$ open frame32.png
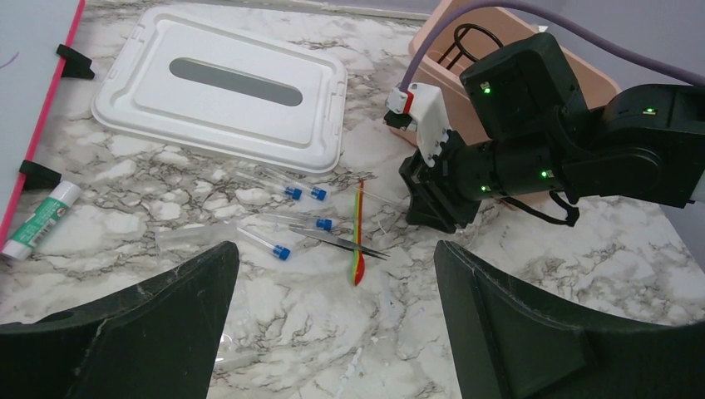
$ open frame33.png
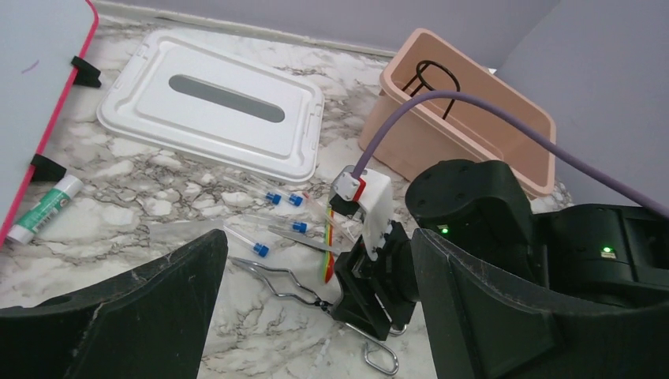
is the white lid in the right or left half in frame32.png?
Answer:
Left.
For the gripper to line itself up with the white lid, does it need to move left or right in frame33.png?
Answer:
Left.
